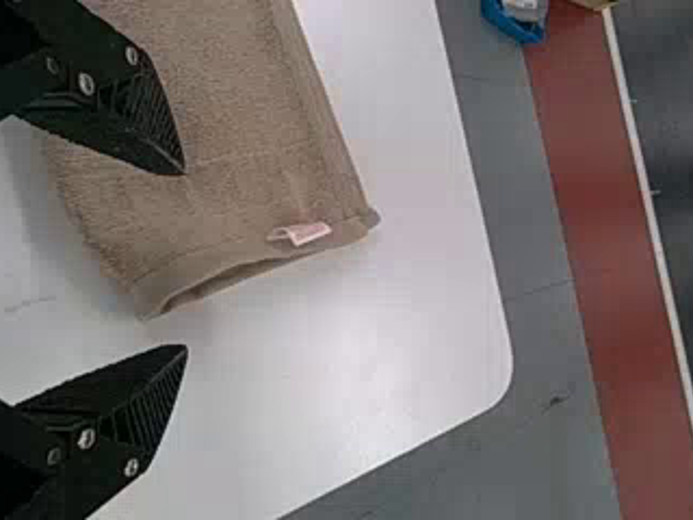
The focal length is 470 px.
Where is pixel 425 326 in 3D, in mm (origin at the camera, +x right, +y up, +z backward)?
(57, -48, -339)

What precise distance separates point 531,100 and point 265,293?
1.991 meters

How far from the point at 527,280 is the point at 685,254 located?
62.16 inches

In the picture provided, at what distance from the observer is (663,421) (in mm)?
2201

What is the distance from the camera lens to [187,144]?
251 mm

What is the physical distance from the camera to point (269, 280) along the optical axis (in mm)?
277

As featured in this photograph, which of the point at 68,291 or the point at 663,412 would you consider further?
the point at 663,412

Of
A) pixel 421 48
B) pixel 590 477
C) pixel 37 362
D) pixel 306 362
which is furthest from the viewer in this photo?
pixel 590 477

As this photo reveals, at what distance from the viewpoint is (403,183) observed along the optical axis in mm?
347

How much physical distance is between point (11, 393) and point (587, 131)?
2466mm

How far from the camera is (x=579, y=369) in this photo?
1.856m

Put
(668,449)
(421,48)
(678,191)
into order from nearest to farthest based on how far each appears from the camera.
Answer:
1. (421,48)
2. (668,449)
3. (678,191)

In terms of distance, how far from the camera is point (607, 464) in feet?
6.144

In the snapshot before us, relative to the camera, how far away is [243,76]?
0.896 feet

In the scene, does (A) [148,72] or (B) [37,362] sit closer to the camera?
(A) [148,72]

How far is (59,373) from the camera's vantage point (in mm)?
213

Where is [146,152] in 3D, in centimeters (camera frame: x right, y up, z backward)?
(-7.1, 3.8, -16.7)

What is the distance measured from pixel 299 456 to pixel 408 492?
117.1cm

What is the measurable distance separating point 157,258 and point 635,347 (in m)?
2.432

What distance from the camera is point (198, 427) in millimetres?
243

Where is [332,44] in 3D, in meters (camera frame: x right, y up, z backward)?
(-0.010, 0.152, -0.329)

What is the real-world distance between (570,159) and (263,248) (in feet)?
6.984
